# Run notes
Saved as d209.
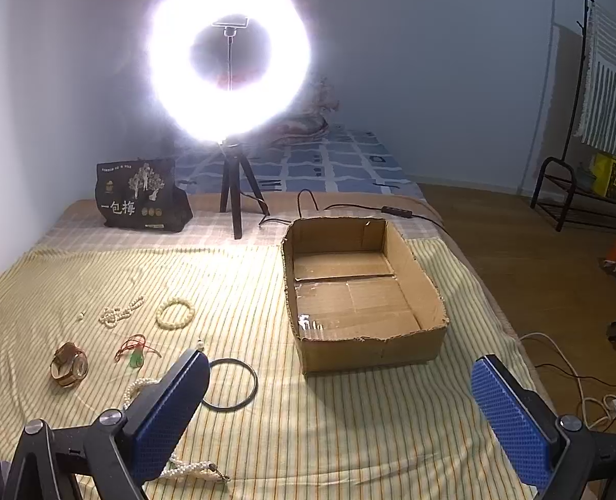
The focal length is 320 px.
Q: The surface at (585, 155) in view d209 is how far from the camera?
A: It's roughly 159.4 cm from the lens.
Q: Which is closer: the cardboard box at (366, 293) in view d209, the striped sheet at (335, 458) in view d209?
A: The striped sheet, it seems.
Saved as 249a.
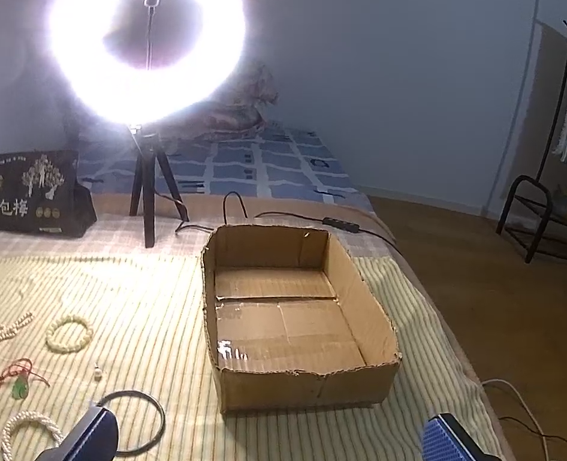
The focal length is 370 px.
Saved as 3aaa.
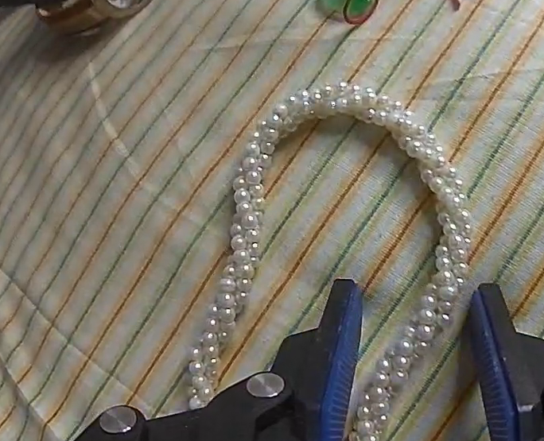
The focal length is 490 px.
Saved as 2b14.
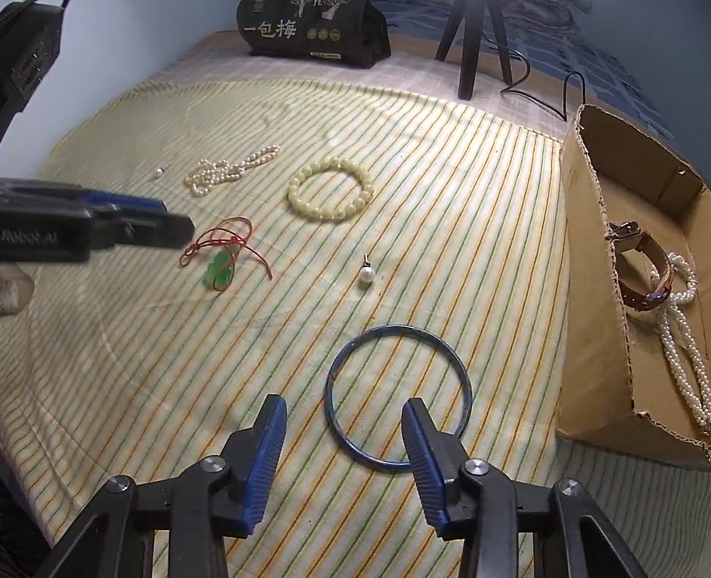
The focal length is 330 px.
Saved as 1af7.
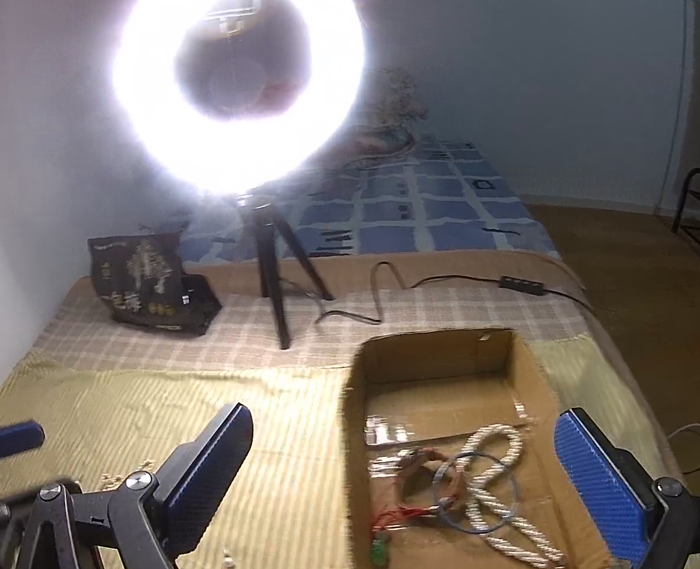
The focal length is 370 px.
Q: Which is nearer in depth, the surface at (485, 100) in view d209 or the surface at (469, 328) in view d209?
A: The surface at (469, 328) in view d209 is closer.
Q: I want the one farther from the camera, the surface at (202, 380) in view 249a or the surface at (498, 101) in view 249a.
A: That would be the surface at (498, 101) in view 249a.
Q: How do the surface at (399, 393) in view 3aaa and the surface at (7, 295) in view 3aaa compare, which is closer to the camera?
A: Looks like the surface at (399, 393) in view 3aaa.
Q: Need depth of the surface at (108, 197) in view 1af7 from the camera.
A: The depth is 75.6 cm.
